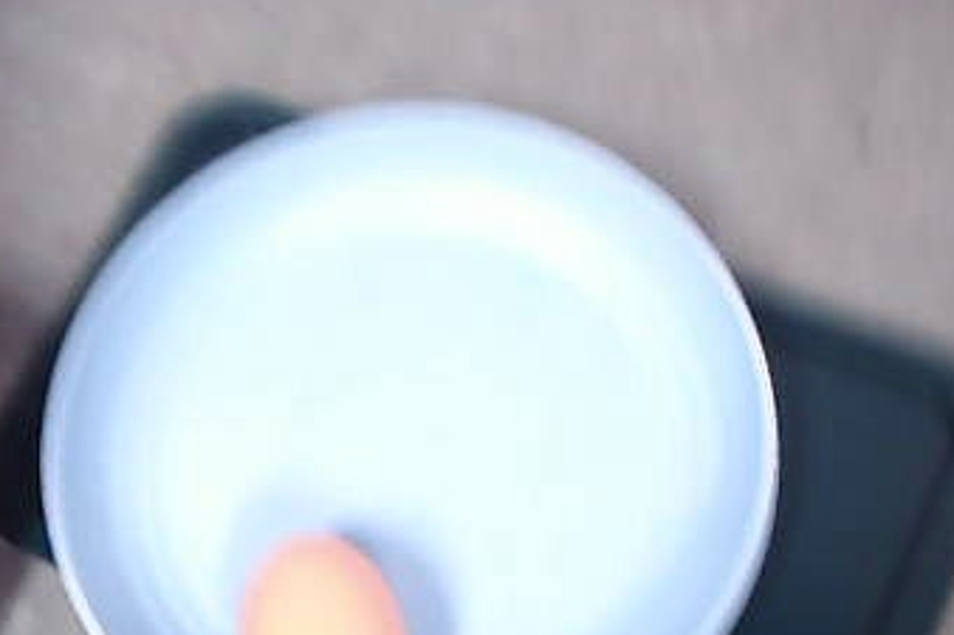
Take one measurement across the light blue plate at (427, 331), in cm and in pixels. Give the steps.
True size ≈ 19.8 cm
Opposite edges: (43, 452), (774, 452)
Apparent size = 774 - 43 = 731 px
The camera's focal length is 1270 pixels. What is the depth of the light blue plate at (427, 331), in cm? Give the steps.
Distance from the camera = focal length * true size / apparent size = 1270 * 19.8 / 731 = 34.4 cm
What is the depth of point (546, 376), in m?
0.371
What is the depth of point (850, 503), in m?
0.354
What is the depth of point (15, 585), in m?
0.384
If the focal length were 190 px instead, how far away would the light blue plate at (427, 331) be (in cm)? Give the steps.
Distance from the camera = focal length * true size / apparent size = 190 * 19.8 / 731 = 5.1 cm
